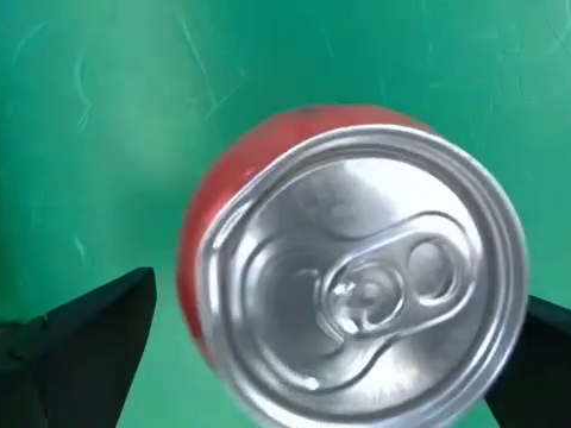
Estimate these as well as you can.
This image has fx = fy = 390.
### Report fingertip-to-can at pixel (351, 268) range.
3.7 cm.

